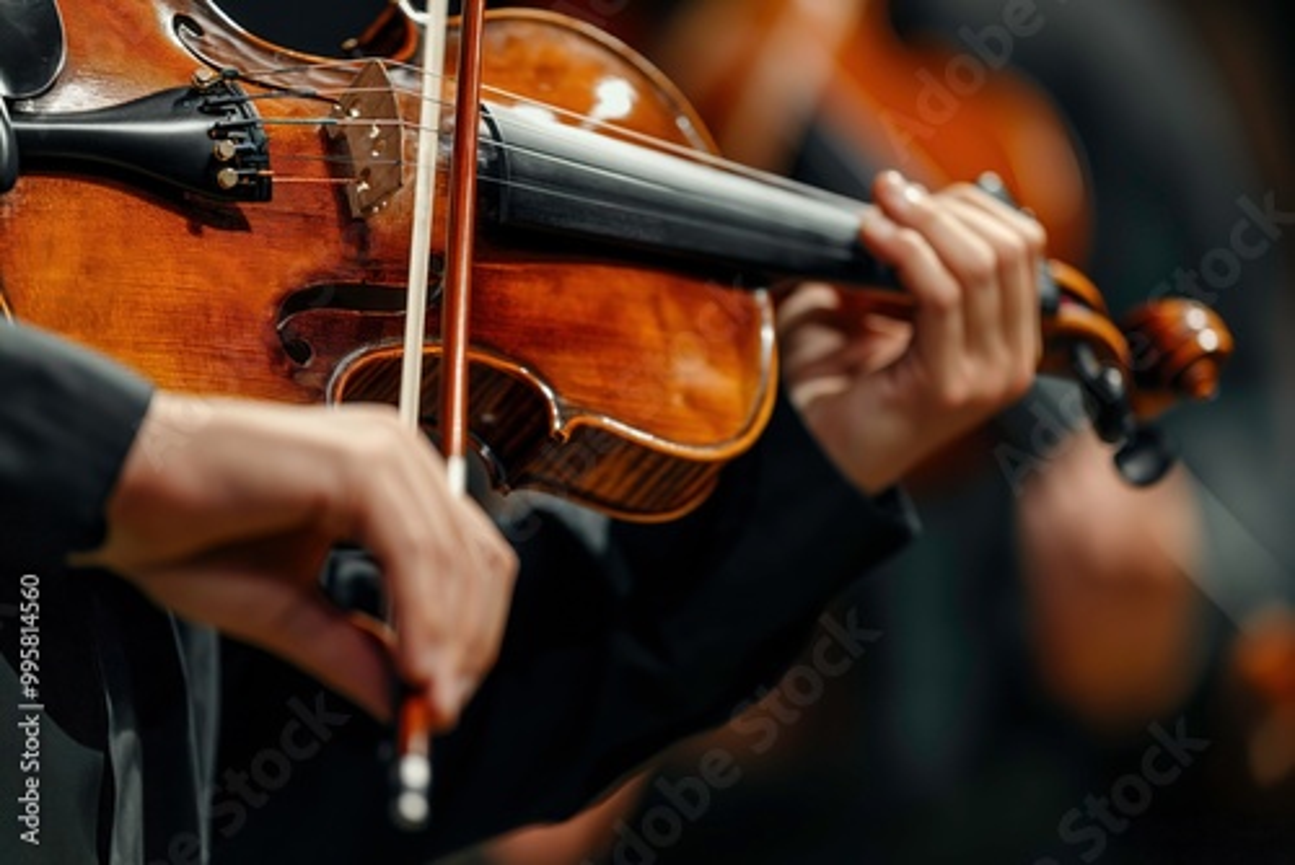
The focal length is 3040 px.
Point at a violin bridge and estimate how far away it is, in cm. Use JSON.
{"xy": [371, 141], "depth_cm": 80.9}
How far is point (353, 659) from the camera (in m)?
0.656
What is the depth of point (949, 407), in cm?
95.5
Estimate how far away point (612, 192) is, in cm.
87.7
